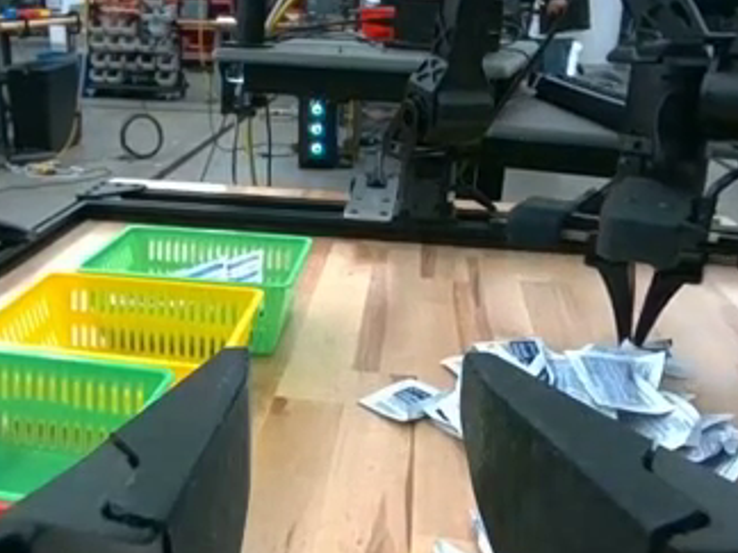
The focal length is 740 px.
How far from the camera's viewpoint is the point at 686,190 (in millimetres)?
479

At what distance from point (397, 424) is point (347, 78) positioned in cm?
79.5

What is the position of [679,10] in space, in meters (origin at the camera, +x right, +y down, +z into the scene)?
(0.183, -0.158, 0.450)

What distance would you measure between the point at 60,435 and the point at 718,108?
1.370 feet

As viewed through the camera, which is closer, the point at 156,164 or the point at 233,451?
the point at 233,451

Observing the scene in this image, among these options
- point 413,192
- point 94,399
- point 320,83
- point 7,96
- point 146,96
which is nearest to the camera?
point 94,399

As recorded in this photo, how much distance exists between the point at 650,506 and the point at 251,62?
1.195 metres

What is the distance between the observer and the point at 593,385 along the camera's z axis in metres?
0.464

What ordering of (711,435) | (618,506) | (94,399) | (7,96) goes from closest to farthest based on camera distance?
(618,506)
(94,399)
(711,435)
(7,96)

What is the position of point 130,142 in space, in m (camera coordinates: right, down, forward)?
(-1.373, -0.773, 4.111)

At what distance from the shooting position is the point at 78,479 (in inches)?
2.53

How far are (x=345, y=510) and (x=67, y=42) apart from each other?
4.760 metres

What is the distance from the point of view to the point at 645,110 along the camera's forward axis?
0.484 meters

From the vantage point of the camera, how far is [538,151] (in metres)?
1.073

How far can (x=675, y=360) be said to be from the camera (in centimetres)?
55.6

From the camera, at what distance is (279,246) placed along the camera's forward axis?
1.916 feet

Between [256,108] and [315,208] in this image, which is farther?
[256,108]

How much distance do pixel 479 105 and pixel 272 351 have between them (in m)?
0.323

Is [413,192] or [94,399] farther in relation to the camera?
[413,192]

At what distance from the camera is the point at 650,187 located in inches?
19.05

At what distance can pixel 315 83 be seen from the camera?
3.805 feet

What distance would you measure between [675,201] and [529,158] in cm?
62.0

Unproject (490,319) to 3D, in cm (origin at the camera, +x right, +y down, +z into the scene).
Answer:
(9.5, 3.4, 60.6)
